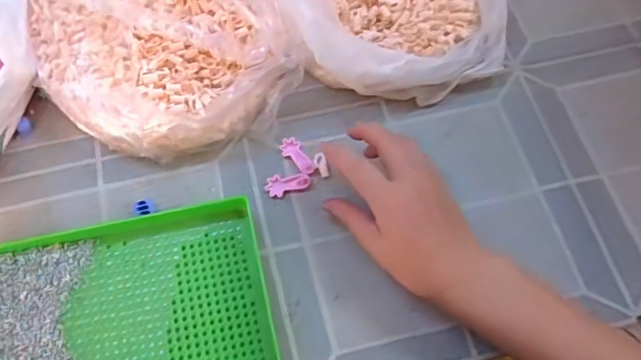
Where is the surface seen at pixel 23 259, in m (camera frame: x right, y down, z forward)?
(-0.246, 0.066, 0.376)

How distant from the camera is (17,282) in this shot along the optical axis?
1.218 feet

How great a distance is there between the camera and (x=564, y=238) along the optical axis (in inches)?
18.12

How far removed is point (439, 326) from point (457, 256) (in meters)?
0.075

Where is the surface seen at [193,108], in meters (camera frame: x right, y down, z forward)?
(-0.116, -0.065, 0.421)

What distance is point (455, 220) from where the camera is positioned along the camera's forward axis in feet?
1.278

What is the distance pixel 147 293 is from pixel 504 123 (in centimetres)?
36.1

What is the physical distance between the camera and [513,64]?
50.2 centimetres

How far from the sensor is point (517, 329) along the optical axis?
1.207 ft

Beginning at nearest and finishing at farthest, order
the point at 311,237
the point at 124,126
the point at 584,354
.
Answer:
the point at 584,354, the point at 124,126, the point at 311,237

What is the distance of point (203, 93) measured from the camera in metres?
0.433

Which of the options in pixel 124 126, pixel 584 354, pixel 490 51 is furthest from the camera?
pixel 490 51

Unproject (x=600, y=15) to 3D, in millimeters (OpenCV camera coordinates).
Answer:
(296, -179, 550)

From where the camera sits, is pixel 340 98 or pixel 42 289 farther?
pixel 340 98

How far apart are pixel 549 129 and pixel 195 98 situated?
1.095 feet

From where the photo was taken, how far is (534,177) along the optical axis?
473 millimetres

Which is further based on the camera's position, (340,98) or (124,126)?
(340,98)

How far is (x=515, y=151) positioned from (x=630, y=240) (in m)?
0.114

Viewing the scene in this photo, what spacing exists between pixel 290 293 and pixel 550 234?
0.766 ft

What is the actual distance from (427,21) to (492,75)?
0.085m

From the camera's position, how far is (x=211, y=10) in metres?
0.436

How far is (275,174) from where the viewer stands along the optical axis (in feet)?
1.467
